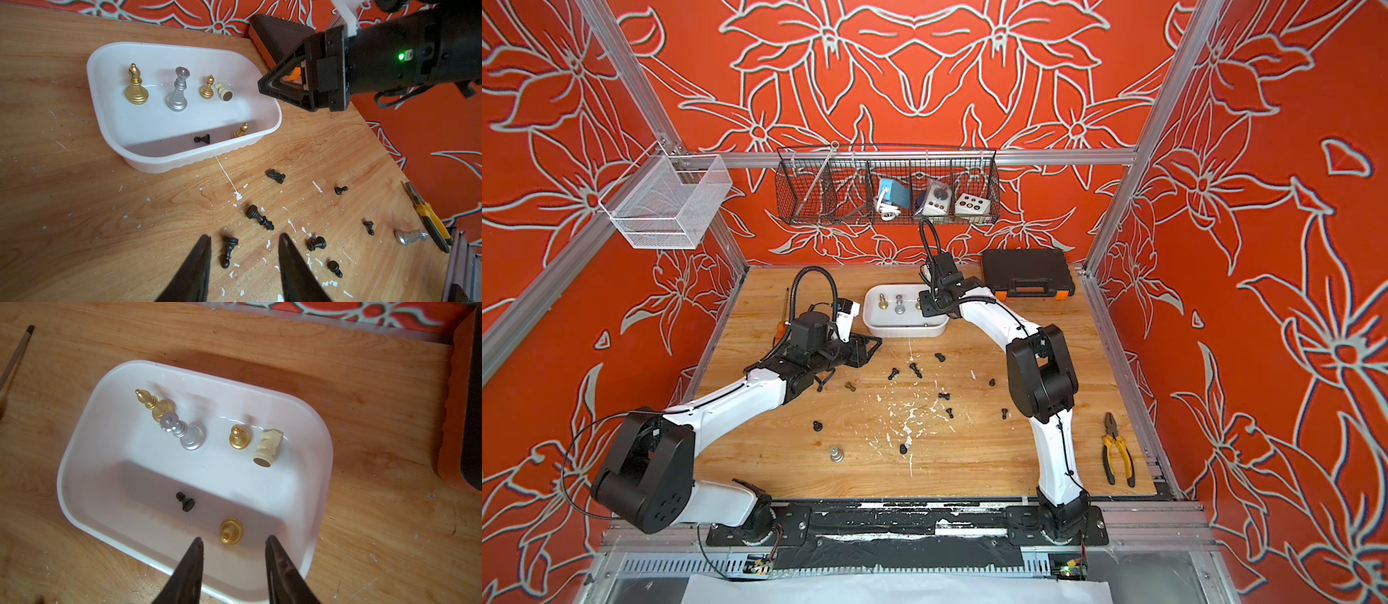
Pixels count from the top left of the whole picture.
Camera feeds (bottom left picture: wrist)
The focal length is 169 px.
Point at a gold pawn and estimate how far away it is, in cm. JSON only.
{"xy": [239, 438], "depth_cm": 20.1}
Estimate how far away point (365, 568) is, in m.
0.175
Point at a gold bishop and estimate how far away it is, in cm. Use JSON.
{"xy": [153, 403], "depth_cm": 20.6}
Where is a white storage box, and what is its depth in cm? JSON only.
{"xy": [78, 448], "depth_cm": 17.9}
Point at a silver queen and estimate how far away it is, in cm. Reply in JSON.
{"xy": [183, 431], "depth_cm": 18.0}
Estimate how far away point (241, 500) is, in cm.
20.2
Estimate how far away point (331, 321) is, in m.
0.238
